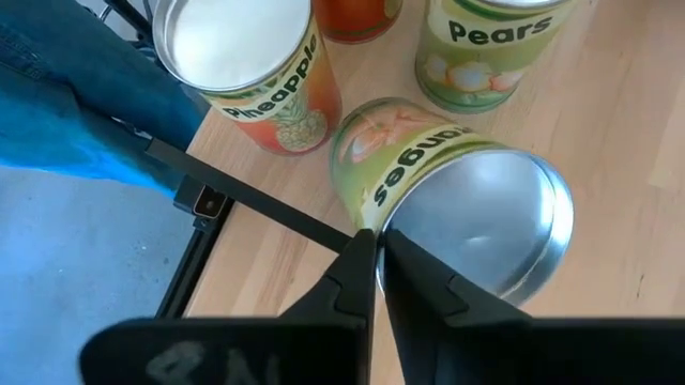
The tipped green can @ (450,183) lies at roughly 11.7 cm from the camera.
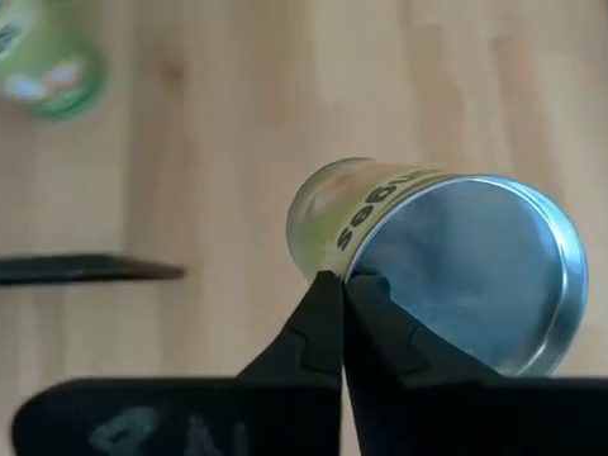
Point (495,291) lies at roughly 13.1 cm from the camera.
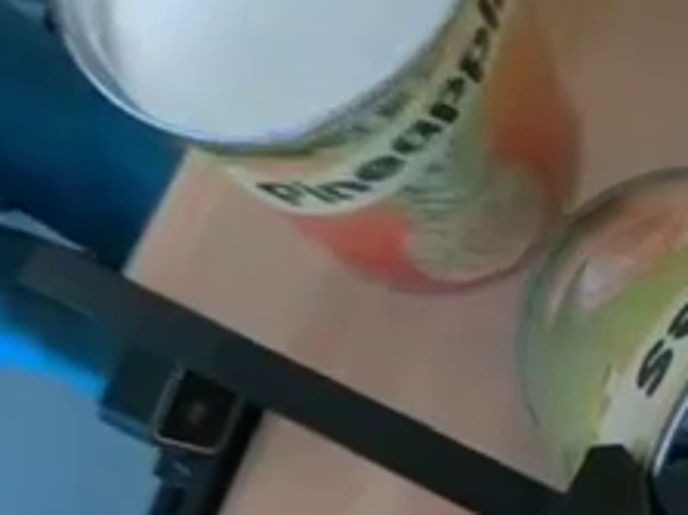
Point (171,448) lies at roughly 37.2 cm from the camera.
